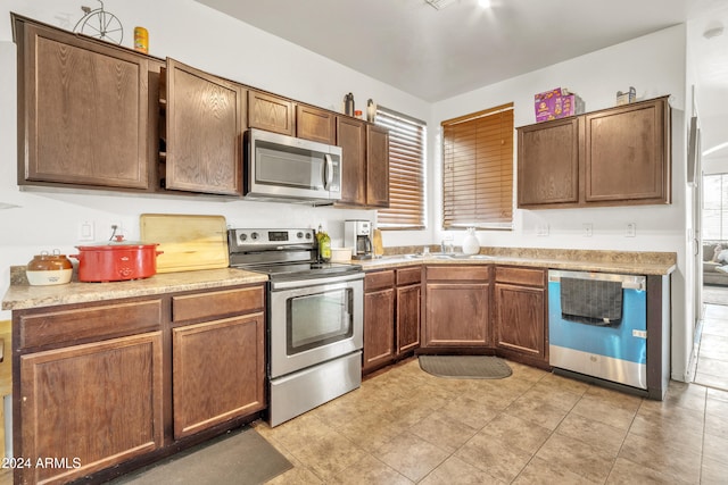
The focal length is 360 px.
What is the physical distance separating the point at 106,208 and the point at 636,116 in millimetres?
3751

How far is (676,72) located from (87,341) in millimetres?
4252

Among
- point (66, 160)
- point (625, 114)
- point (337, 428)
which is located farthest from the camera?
point (625, 114)

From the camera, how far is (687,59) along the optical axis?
284 centimetres

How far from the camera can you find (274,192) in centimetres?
247

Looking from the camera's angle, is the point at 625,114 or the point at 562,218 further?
the point at 562,218

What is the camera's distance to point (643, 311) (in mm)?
2486

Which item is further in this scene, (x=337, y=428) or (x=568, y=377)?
(x=568, y=377)

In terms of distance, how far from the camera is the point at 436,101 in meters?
4.39

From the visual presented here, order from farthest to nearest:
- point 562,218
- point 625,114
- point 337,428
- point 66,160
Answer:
1. point 562,218
2. point 625,114
3. point 337,428
4. point 66,160

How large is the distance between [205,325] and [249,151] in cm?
114

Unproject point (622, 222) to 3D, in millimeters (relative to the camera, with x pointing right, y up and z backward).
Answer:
(2205, 174, -3047)

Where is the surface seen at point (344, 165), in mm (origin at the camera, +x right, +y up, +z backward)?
(-170, 659, -3047)

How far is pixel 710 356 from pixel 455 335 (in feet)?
7.82

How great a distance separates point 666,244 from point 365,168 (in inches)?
99.0

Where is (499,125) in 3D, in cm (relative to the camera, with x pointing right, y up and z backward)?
(147, 127, -387)

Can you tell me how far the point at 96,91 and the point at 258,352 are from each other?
1663 mm

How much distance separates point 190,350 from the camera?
1884 mm

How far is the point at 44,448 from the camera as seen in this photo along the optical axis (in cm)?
149

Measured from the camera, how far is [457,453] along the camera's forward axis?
190cm

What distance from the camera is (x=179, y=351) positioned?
6.03ft

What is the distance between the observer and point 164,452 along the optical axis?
6.07 ft

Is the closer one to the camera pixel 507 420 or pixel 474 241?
pixel 507 420
